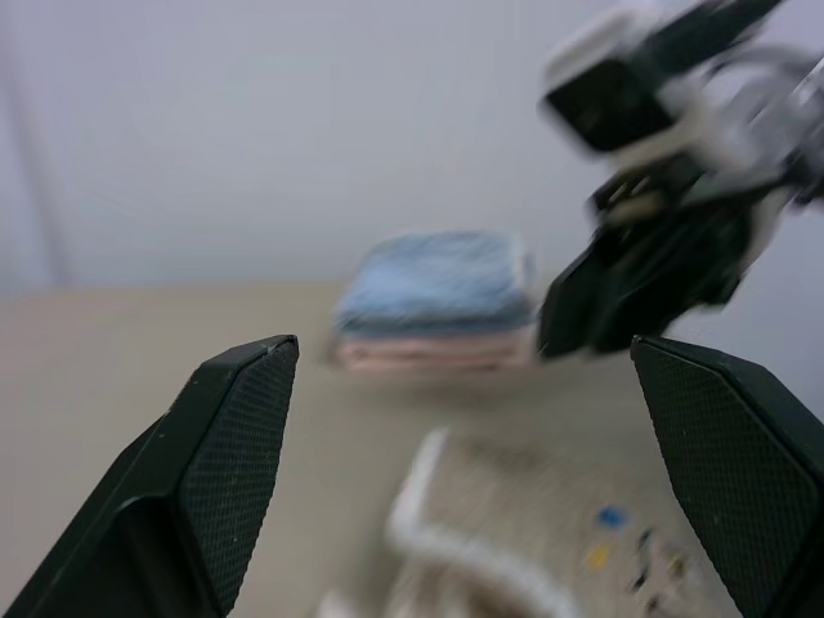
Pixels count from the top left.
Longest visible extent of the blue towel?
Answer: Approximately 13.9 centimetres.
